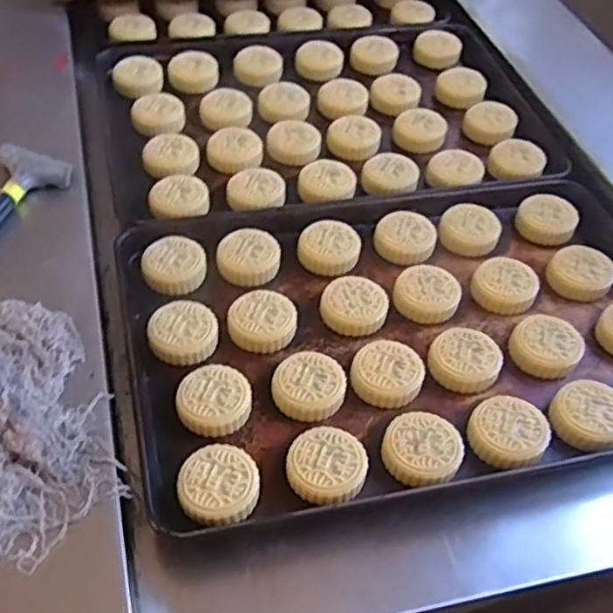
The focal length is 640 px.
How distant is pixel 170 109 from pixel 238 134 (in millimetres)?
107

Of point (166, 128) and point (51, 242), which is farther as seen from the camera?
point (166, 128)

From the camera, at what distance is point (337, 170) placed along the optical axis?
0.855 meters

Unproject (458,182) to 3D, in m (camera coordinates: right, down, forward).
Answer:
(0.196, -0.155, 0.880)

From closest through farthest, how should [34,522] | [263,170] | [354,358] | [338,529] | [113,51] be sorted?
[34,522], [338,529], [354,358], [263,170], [113,51]

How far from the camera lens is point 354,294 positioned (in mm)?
711

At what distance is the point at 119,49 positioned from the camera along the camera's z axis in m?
0.993

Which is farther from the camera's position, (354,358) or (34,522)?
(354,358)

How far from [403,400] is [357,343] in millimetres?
92

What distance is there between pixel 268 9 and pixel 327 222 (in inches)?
21.88

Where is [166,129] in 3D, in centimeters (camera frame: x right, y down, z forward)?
(-19.1, -23.4, 90.7)

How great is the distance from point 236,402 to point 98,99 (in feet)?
1.758

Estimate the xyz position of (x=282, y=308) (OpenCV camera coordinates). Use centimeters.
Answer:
(-2.7, 0.4, 68.4)

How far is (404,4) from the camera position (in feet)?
3.889

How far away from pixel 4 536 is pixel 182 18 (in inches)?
34.60

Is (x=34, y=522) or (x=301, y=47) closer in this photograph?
(x=34, y=522)

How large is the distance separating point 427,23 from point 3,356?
35.71 inches

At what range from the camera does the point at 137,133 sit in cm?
91.7

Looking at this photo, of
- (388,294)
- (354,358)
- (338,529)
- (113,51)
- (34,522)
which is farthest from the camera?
(113,51)

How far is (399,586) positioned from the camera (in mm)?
534

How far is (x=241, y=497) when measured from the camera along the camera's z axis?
526mm

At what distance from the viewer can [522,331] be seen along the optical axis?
2.272ft

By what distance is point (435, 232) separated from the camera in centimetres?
80.5
